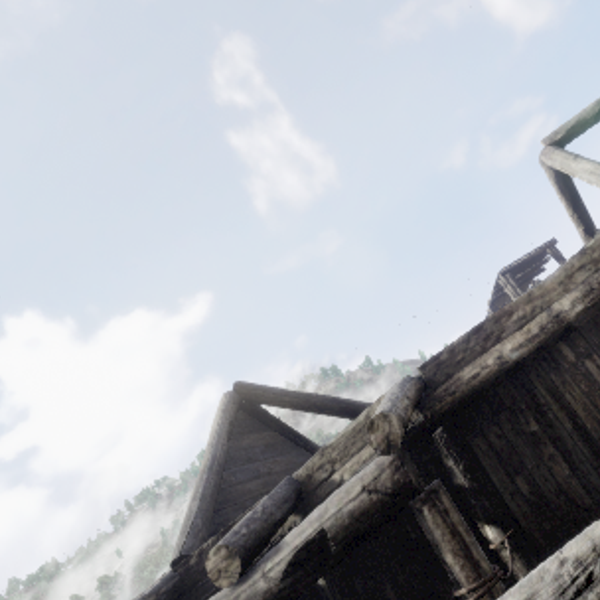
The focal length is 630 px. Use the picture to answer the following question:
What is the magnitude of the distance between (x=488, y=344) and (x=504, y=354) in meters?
0.29

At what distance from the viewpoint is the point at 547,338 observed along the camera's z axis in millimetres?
8283

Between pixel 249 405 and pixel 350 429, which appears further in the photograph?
pixel 249 405

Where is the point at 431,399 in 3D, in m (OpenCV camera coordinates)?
(1.86, 1.37, 8.79)

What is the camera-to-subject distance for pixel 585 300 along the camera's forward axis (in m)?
8.11

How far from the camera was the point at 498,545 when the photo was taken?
8077 millimetres

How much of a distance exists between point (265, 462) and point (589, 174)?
9.38 metres

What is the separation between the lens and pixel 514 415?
8.33 metres

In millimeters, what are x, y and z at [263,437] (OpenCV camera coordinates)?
(-699, 3147, 15745)

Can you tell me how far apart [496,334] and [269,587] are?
165 inches

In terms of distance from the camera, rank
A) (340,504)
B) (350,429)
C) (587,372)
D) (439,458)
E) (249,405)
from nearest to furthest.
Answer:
1. (340,504)
2. (587,372)
3. (439,458)
4. (350,429)
5. (249,405)

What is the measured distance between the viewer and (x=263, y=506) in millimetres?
8585

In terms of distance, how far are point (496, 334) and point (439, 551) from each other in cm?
329

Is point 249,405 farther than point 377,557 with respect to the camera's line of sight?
Yes

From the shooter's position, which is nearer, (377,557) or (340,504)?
(340,504)

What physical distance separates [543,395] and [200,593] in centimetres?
558

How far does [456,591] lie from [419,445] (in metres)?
2.70

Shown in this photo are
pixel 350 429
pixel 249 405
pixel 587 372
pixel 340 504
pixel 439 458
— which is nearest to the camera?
pixel 340 504

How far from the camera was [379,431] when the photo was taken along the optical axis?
6.79 meters

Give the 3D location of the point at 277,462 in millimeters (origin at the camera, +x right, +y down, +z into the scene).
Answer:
(-366, 3675, 15433)

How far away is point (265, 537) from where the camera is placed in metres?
8.09

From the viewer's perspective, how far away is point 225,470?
13564 millimetres

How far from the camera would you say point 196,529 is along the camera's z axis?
36.9ft
